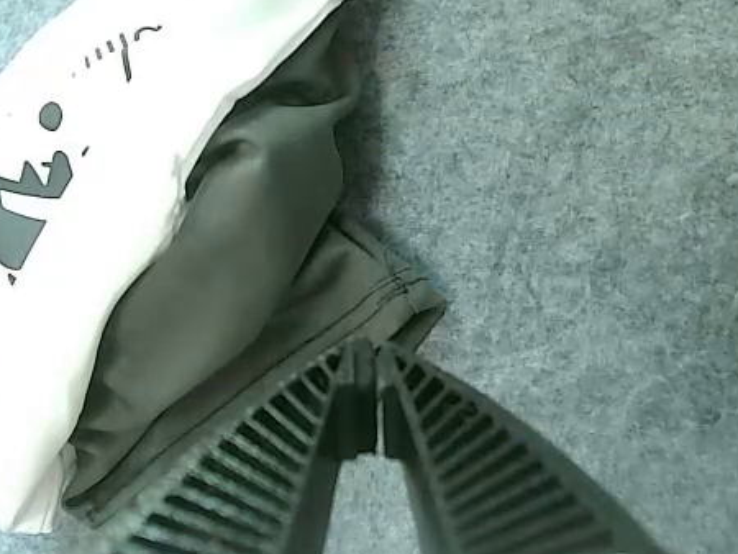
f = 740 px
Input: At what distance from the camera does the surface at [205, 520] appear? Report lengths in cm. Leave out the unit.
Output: 9.2
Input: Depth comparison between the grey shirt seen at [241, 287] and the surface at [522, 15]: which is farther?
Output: surface at [522, 15]
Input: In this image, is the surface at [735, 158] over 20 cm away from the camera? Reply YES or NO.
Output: YES
